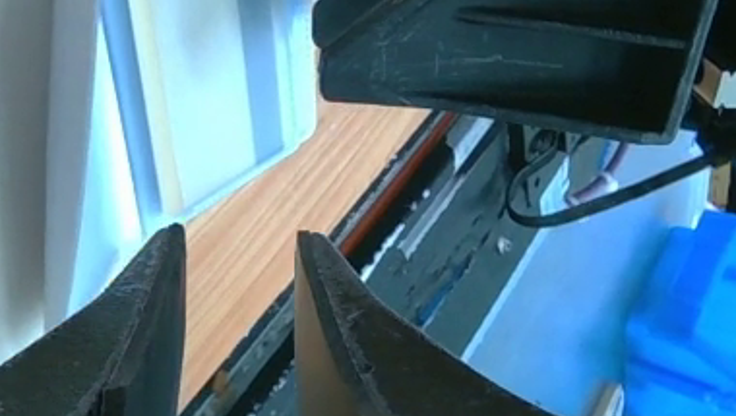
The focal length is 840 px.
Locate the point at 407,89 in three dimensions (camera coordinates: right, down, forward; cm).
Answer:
(0.9, -2.8, 20.3)

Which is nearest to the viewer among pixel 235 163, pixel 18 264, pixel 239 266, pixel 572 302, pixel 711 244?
pixel 18 264

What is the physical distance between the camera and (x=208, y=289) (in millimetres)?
259

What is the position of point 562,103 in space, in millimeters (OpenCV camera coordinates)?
(45, -25, 205)

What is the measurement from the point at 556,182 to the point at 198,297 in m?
0.30

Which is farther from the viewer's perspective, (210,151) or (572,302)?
(572,302)

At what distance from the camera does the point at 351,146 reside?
0.31 meters

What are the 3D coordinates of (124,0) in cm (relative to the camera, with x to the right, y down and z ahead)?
(-5.6, -4.8, 18.6)

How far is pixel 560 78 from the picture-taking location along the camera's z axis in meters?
0.20

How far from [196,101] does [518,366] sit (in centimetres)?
37.4

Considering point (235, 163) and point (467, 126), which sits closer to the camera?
point (235, 163)

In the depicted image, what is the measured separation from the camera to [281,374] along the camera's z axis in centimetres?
31.4

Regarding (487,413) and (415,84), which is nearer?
(487,413)

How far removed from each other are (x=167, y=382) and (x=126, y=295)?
13mm

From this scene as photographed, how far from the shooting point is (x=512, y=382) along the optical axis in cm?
53.9

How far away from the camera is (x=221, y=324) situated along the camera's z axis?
0.888 ft

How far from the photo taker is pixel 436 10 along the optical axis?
0.19 metres

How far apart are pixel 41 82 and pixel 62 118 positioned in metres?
0.01

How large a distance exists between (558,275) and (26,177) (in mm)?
435

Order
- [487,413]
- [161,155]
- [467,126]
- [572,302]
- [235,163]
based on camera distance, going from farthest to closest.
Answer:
[572,302] > [467,126] > [235,163] > [161,155] > [487,413]

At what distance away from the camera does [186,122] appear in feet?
0.70

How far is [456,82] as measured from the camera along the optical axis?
0.20m

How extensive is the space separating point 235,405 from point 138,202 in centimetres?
11.6
